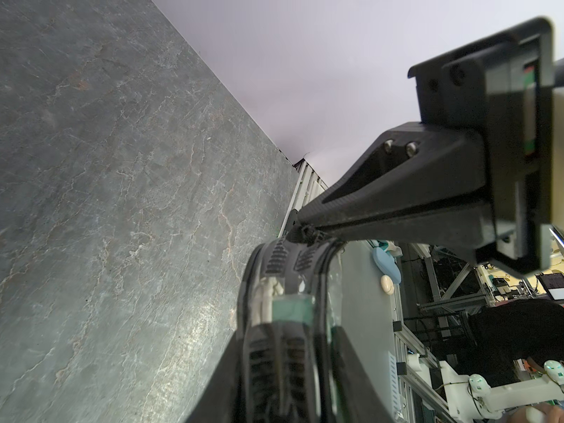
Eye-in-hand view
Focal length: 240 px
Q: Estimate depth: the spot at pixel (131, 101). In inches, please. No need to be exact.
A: Maybe 16 inches.
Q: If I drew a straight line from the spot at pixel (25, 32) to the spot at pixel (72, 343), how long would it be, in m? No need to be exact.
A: approx 0.38 meters
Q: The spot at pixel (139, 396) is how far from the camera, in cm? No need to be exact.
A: The depth is 26 centimeters.
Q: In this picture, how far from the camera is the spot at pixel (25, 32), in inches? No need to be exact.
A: Its depth is about 13 inches.
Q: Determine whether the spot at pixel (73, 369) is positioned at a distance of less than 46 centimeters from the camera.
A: Yes.
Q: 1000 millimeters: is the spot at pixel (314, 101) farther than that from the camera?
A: No.
